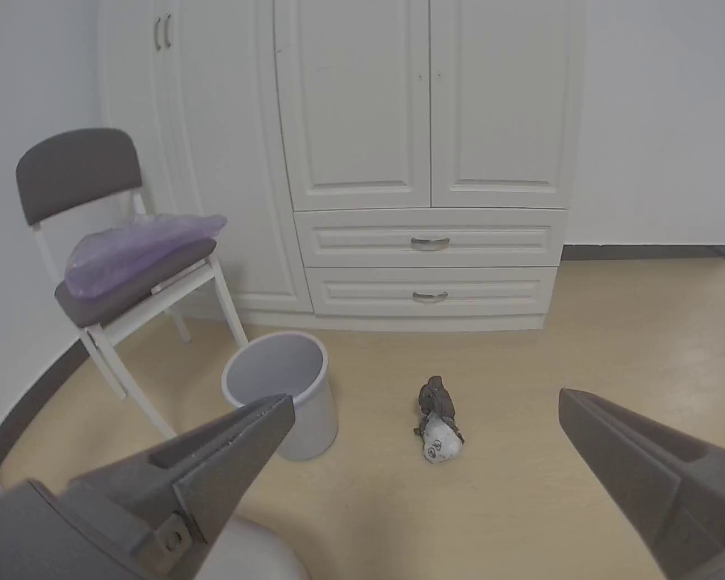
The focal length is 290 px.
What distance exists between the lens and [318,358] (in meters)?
0.66

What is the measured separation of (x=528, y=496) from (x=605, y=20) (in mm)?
1723

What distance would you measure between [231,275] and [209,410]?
0.46 metres

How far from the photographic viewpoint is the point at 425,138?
2.112ft

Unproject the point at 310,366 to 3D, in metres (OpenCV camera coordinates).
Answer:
(-0.128, 0.186, 0.710)

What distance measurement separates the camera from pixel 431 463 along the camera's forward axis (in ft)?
1.98

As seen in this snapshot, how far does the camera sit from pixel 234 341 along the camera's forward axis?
1064 mm

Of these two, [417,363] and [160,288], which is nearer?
[160,288]

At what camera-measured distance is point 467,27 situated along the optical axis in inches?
18.56

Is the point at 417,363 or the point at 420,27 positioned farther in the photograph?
the point at 417,363

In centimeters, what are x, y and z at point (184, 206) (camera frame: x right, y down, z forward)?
(-62.3, -26.5, 90.8)

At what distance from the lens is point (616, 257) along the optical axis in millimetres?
1177

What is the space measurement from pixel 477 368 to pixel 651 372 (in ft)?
1.90

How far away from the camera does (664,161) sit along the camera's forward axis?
0.83 m

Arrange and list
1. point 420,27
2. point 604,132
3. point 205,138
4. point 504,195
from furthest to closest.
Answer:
point 604,132
point 205,138
point 504,195
point 420,27

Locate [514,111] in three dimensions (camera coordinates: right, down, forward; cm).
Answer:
(35.9, -43.2, 55.3)

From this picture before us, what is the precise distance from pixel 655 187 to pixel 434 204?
1.29 m

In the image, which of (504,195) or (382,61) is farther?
(504,195)

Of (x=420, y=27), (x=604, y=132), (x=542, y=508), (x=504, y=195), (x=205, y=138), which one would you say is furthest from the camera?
(x=604, y=132)

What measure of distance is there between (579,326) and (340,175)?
97.0 cm

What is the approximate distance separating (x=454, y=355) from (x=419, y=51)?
33.83 inches

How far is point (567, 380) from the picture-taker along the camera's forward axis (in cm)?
69.6

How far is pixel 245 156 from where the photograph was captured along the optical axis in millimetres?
768
